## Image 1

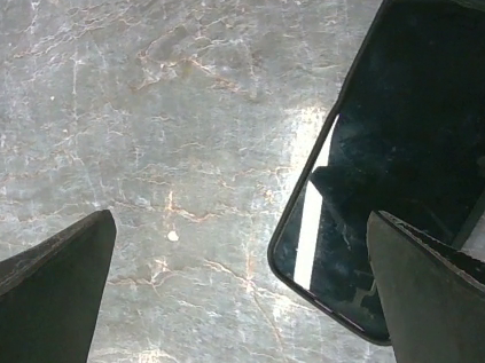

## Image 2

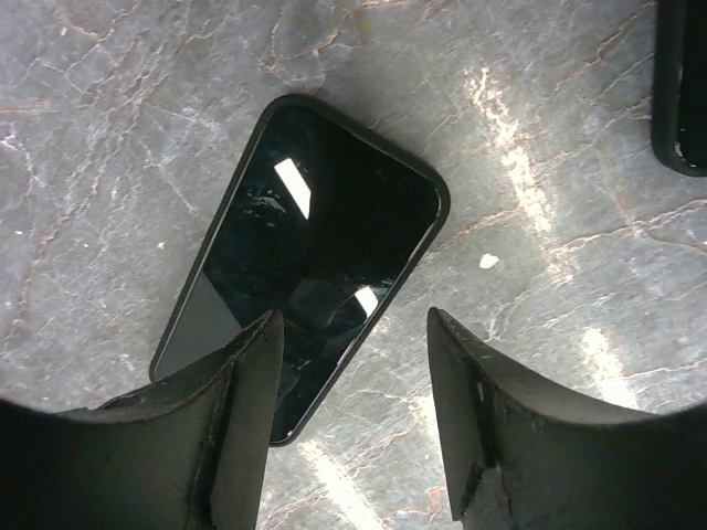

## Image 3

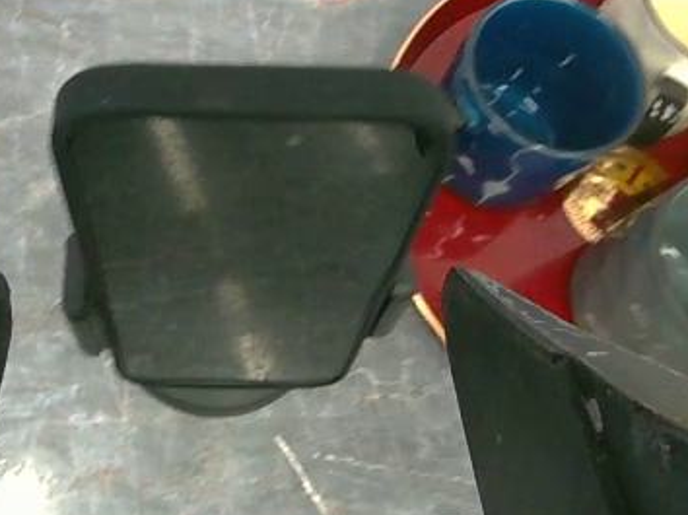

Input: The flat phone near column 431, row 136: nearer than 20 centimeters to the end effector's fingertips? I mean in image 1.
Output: yes
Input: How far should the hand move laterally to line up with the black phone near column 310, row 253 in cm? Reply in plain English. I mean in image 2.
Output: 1.7 centimeters left or so.
